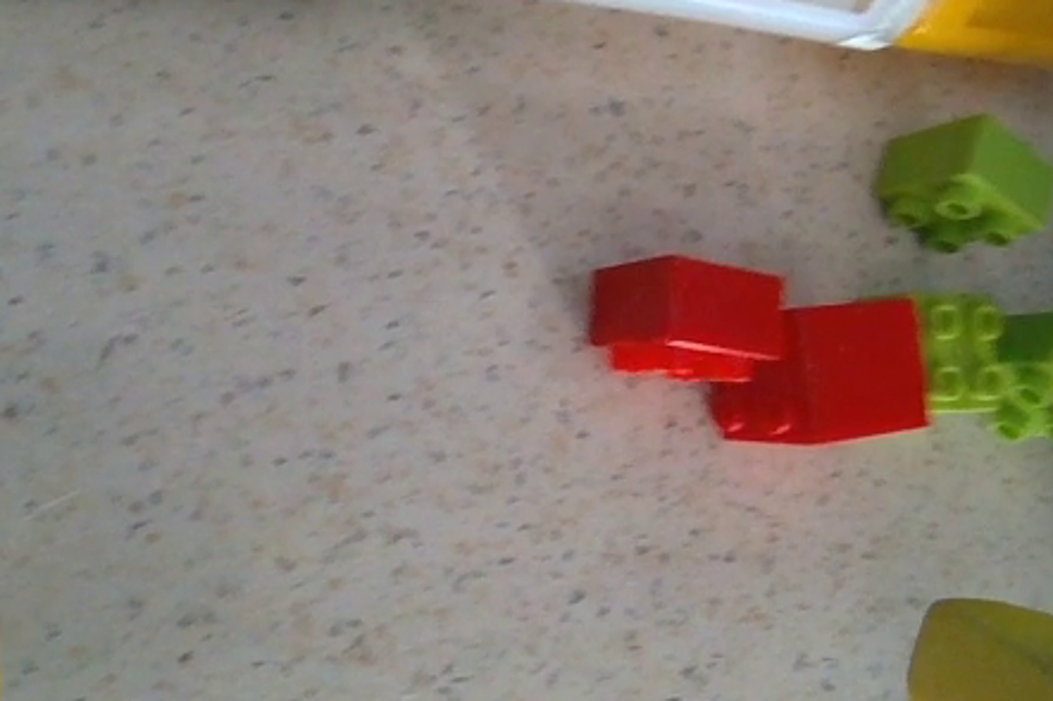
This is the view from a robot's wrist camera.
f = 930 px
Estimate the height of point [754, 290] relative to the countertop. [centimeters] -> 3.1 cm
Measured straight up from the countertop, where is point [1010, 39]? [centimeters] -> 3.4 cm
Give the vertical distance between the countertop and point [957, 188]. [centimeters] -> 2.6 cm
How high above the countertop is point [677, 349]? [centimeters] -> 2.9 cm
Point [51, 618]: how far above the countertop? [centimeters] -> 0.0 cm
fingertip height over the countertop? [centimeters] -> 10.4 cm
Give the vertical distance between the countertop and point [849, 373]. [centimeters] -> 3.1 cm
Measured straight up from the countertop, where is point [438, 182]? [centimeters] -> 0.0 cm
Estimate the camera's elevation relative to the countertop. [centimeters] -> 19.2 cm
